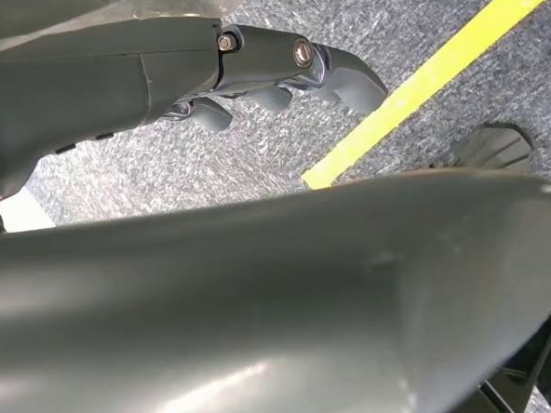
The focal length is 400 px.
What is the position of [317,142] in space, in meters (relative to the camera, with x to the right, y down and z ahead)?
(0.084, -0.127, 0.804)

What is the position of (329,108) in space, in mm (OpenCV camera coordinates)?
(101, -186, 760)

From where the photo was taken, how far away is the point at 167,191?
1.097 m

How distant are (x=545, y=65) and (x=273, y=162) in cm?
51.0

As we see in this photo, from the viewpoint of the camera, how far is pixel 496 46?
57.6 centimetres

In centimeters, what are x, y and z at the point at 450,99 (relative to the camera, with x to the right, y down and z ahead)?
(27.6, -17.0, 63.4)

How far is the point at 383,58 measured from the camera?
2.176 ft

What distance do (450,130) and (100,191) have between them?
1054 mm

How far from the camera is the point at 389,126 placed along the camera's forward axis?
0.708 metres

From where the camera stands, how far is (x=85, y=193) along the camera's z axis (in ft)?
4.359

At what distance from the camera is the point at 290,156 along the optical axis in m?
0.853

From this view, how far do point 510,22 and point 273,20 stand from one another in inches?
15.21

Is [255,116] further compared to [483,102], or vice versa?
[255,116]

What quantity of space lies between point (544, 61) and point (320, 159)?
398 millimetres

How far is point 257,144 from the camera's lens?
0.884 meters

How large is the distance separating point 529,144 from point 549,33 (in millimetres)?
152

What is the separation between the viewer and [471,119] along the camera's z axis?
0.631m

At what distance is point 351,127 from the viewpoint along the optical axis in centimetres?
75.0

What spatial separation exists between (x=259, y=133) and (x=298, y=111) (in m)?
0.113
